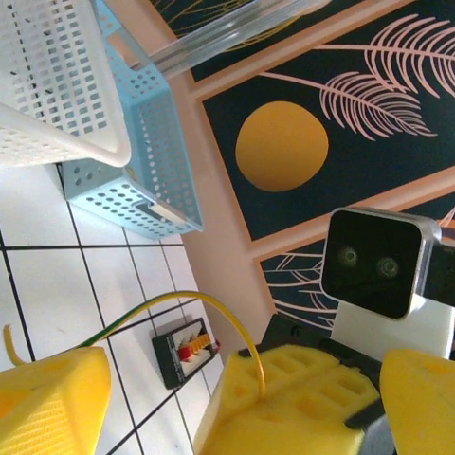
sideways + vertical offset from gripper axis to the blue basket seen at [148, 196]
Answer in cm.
left 10.3, down 8.0
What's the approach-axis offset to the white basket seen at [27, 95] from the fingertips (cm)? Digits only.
31.7
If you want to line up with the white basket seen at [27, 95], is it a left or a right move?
left
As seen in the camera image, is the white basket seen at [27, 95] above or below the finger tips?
above
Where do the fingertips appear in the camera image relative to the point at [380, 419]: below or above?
above
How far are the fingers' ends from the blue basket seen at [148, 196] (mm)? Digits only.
344
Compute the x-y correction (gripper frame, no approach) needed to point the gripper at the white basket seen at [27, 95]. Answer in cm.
left 21.1, up 2.8
